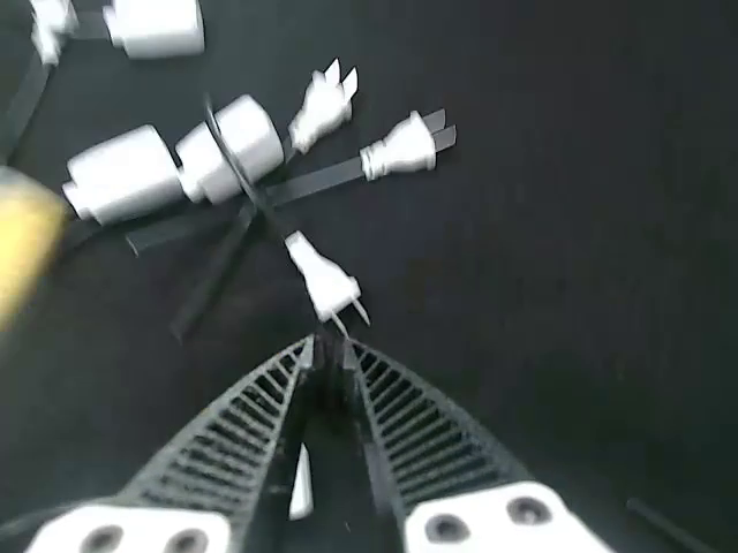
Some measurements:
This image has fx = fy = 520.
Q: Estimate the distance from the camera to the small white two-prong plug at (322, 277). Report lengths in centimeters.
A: Roughly 25.8 cm
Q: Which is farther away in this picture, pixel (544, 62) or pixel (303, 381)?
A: Pixel (544, 62)
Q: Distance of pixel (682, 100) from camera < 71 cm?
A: Yes
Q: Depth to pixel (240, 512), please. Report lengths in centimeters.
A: Roughly 7.9 cm
